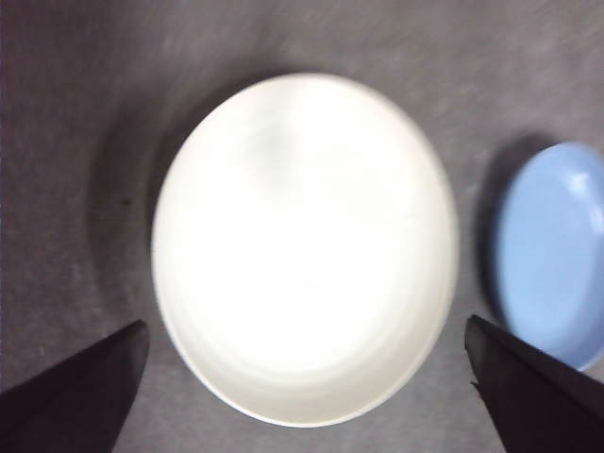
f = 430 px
How far does the TCP still need to travel forward to reach the level of the blue plate at 556,253?
A: 0.143 metres B: 0.253 metres C: 0.080 metres
B

Depth of the white plate at 304,249 from the viewer?
A: 0.275 metres B: 0.150 metres
A

With respect to the gripper, is the blue plate at 556,253 located on the left or on the right?
A: right B: left
A

